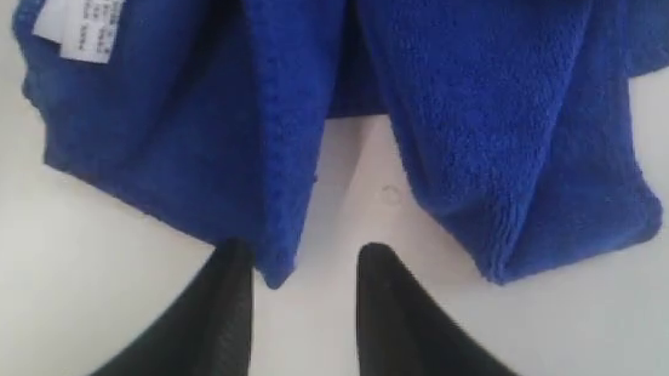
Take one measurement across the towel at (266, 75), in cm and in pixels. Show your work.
True size ~ 17.0 cm
Opposite edges: (26, 75), (642, 75)
Size in the image = 642 - 26 = 616 px
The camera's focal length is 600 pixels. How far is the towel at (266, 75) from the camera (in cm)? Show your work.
Depth = focal length * true size / size in the image = 600 * 17.0 / 616 = 16.6 cm
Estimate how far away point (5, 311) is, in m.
0.182
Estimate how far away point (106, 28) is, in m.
0.161
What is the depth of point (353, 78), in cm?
17.5
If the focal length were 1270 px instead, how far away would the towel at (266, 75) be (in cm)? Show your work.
Depth = focal length * true size / size in the image = 1270 * 17.0 / 616 = 35.0 cm
